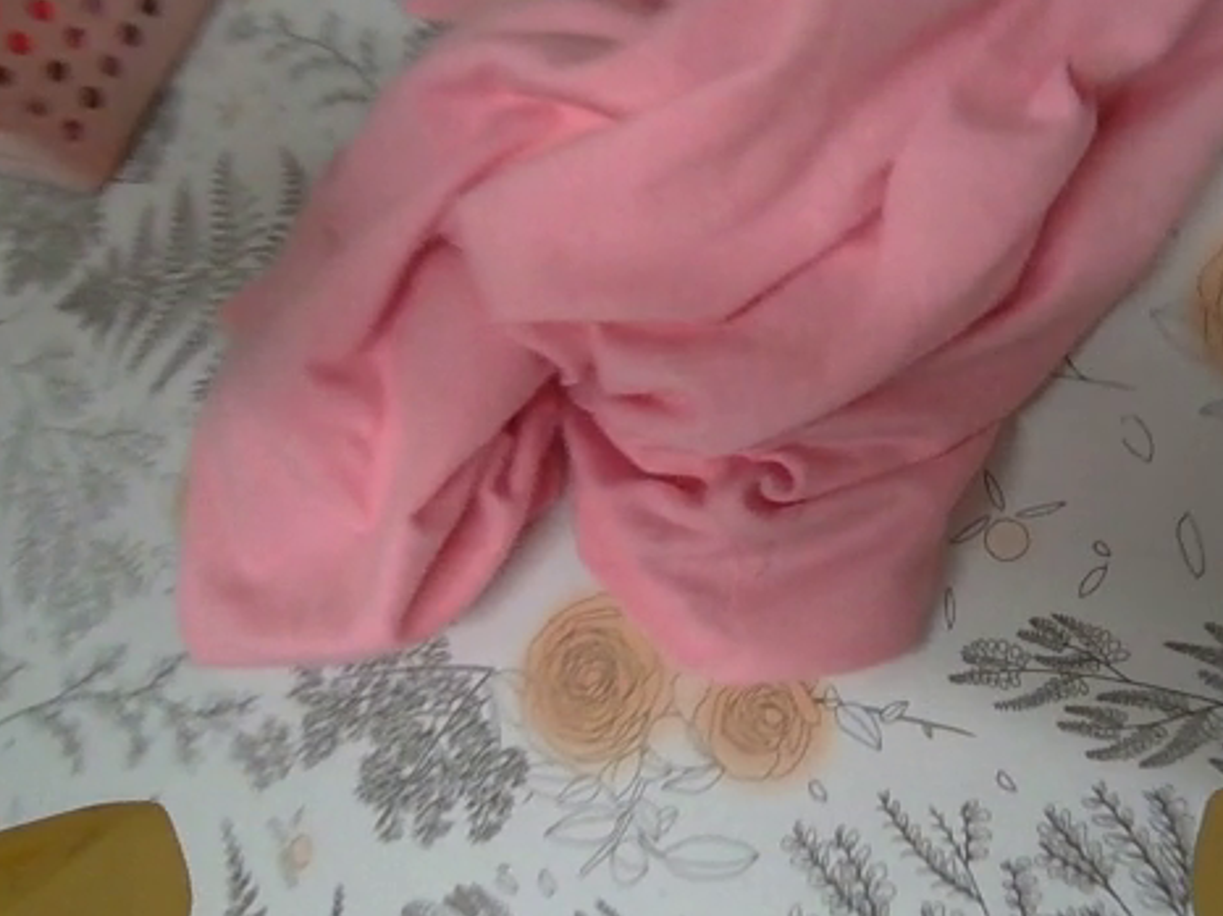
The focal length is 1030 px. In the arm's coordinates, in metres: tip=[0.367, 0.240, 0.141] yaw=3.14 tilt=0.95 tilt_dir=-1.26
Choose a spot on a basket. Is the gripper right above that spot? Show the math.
Basket: pixel (43, 45)
Spot straight below the gripper: (941, 892)
Gap right in the image: about -0.271 m
Gap up in the image: about 0.285 m
Image right, in the arm's axes = (cos(yaw), sin(yaw)) = (cos(3.14), sin(3.14)) = (-1.000, 0.002)
Image up, in the arm's axes = (-sin(yaw), cos(yaw)) = (-0.002, -1.000)
Move = gap right * image right + gap up * image up = -0.271 * (-1.000, 0.002) + 0.285 * (-0.002, -1.000) = (0.270, -0.286) m
New position = tip + move = (0.367, 0.240) + (0.270, -0.286) = (0.637, -0.046) m
Length of the move = sqrt(0.270^2 + (-0.286)^2) = 0.393 m
Lined up (within 0.02 m)? 0.393 >= 0.02, so no
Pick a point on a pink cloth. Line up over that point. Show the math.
Pink cloth: pixel (801, 124)
Spot straight below the gripper: (941, 892)
Gap right in the image: about 0.004 m
Gap up in the image: about 0.131 m
Image right, in the arm's axes = (cos(yaw), sin(yaw)) = (cos(3.14), sin(3.14)) = (-1.000, 0.002)
Image up, in the arm's axes = (-sin(yaw), cos(yaw)) = (-0.002, -1.000)
Move = gap right * image right + gap up * image up = 0.004 * (-1.000, 0.002) + 0.131 * (-0.002, -1.000) = (-0.004, -0.131) m
New position = tip + move = (0.367, 0.240) + (-0.004, -0.131) = (0.363, 0.109) m
Length of the move = sqrt((-0.004)^2 + (-0.131)^2) = 0.131 m
Lined up already (within 0.02 m)? 0.131 >= 0.02, so no
